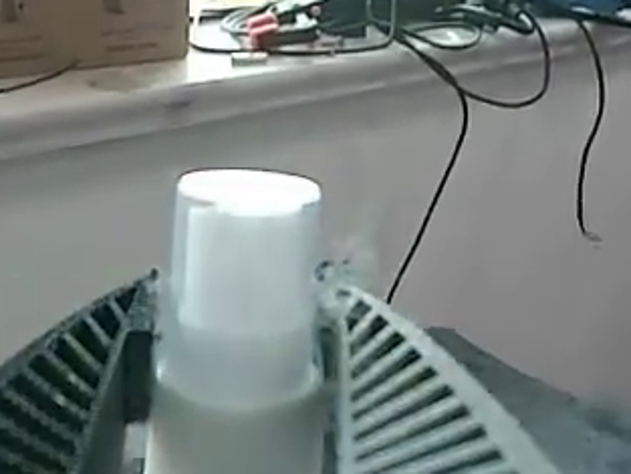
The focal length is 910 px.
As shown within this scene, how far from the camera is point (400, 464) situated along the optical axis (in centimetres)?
9.9

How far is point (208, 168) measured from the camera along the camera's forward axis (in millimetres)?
615

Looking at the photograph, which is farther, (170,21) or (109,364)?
(170,21)

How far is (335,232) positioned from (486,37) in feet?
0.650

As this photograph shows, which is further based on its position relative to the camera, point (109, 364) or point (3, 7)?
point (3, 7)

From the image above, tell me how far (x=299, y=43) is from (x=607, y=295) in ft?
1.919

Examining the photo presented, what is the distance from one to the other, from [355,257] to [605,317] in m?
0.451

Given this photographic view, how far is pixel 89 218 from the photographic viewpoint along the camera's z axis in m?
0.557

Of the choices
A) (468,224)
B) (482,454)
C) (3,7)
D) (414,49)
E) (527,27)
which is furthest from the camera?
(468,224)

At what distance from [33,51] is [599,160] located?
2.129 ft

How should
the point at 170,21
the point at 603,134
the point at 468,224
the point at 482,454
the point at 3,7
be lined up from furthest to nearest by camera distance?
the point at 603,134
the point at 468,224
the point at 170,21
the point at 3,7
the point at 482,454

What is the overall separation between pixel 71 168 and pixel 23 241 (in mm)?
52

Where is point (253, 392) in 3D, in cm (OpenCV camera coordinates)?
(-0.8, 2.0, 12.2)

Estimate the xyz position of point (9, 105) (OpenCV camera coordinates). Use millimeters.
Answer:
(-168, -72, 482)

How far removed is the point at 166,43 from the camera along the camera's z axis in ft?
1.916

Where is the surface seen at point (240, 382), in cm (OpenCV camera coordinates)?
(-1.0, 1.9, 12.1)

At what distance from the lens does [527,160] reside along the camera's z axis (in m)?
0.884

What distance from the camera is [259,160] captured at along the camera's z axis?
646 mm

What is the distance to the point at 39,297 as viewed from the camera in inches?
21.48

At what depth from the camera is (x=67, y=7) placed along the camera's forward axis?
0.529 meters

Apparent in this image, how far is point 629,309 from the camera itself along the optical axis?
1136 millimetres

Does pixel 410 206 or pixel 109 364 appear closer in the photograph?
pixel 109 364

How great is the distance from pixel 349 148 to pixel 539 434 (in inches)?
9.96
